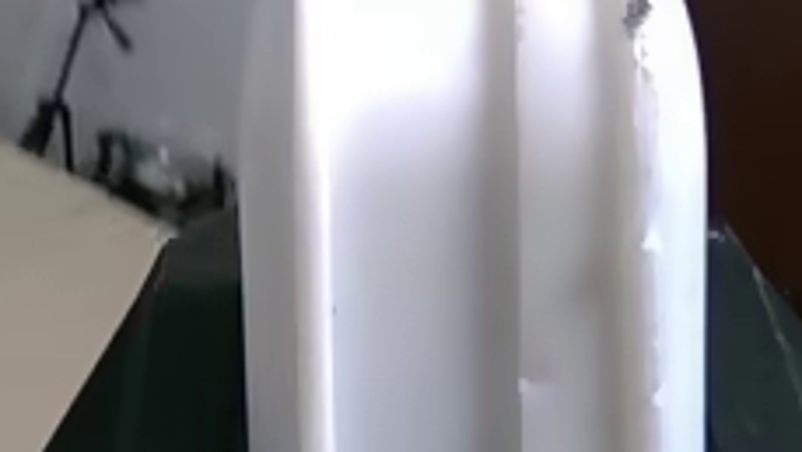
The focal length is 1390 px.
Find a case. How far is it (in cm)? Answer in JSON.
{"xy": [485, 359], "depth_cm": 8.4}
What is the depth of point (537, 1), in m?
0.086
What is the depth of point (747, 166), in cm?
243.6
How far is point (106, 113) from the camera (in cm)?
263.3
